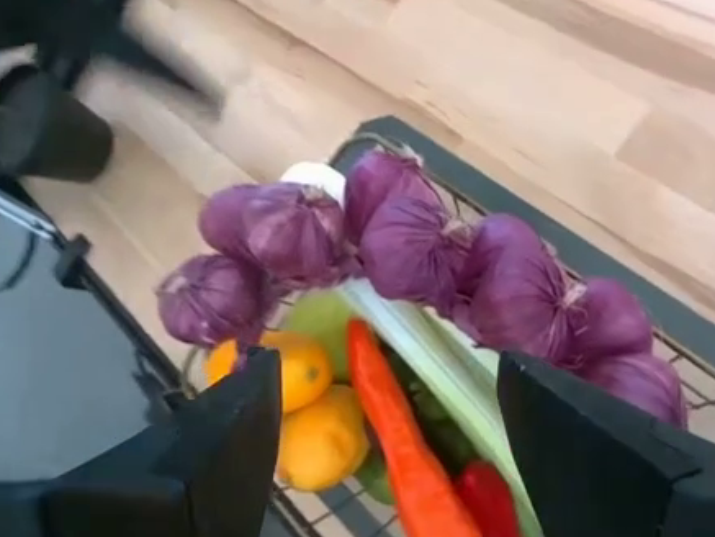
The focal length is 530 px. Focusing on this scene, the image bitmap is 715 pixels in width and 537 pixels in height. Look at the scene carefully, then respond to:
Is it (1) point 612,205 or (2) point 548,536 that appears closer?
(2) point 548,536

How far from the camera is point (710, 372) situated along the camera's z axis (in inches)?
13.77

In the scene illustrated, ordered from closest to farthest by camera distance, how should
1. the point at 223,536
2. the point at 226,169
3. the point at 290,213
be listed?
the point at 223,536 → the point at 290,213 → the point at 226,169

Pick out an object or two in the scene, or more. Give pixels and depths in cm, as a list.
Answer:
- pale green stalk [442,365]: 27.8 cm
- red pepper [493,505]: 28.8 cm
- orange carrot [400,431]: 28.6 cm

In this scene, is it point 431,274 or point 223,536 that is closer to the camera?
point 223,536

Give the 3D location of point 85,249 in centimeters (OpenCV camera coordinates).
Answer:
(-31.1, -2.1, 60.0)

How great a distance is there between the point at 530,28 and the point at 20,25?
389mm

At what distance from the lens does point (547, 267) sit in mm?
211

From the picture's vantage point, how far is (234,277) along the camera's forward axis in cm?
26.1

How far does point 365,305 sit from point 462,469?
109 mm

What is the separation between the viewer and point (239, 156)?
0.54 meters

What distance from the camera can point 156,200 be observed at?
572 mm

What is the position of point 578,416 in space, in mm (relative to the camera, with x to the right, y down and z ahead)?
(32, 21, 76)

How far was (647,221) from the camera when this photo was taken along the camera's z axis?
1.250 feet

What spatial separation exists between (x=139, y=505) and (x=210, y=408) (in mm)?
29

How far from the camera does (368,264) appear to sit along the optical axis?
231 millimetres

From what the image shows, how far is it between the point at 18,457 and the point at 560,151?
1964 millimetres

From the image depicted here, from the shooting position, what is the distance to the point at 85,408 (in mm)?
1626
